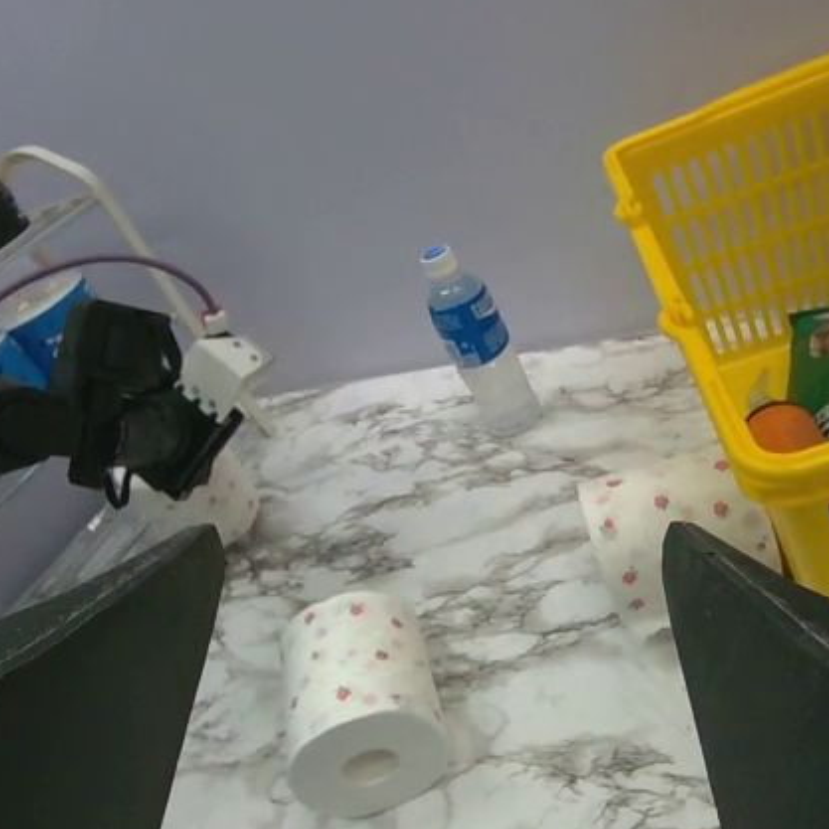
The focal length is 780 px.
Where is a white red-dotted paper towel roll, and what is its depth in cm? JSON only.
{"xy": [368, 746], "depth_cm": 50.7}
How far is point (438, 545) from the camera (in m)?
0.740
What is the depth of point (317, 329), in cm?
101.8
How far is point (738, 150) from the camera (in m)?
0.658
